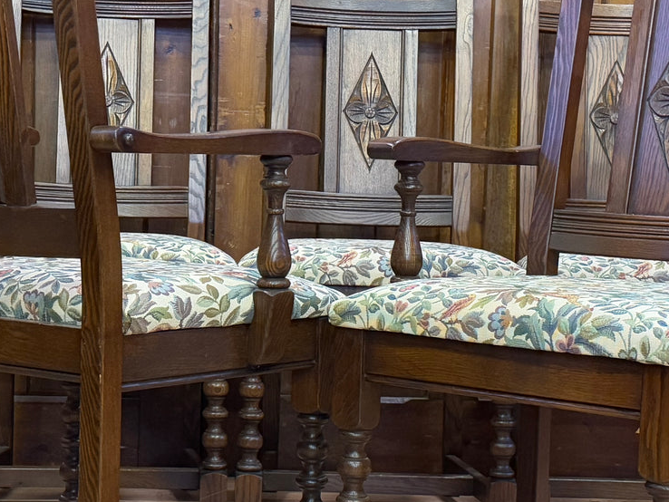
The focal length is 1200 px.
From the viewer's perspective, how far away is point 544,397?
4.98 feet

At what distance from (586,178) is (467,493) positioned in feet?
2.54

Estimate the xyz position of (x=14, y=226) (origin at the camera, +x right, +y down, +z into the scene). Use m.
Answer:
(-0.40, -0.03, 1.51)

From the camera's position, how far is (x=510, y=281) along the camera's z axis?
170 centimetres

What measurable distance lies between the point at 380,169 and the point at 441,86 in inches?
11.8

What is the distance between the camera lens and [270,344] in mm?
1640

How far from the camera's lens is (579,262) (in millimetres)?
2398

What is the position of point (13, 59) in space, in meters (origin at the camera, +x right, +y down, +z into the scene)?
(-0.40, -0.24, 1.50)

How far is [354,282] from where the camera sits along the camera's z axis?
233 centimetres

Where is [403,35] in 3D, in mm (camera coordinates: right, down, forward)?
(161, -500, 2804)

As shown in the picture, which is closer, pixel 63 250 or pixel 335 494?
pixel 63 250

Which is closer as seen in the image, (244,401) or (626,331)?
(626,331)

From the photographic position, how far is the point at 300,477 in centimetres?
181

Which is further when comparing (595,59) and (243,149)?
(595,59)

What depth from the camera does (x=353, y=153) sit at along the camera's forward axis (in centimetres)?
278

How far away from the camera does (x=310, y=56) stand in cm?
292

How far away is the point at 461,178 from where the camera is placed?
2.76m

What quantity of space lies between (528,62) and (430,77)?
0.85 feet

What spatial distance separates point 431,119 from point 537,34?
330mm

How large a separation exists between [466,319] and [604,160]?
135 centimetres

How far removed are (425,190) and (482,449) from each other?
666 mm
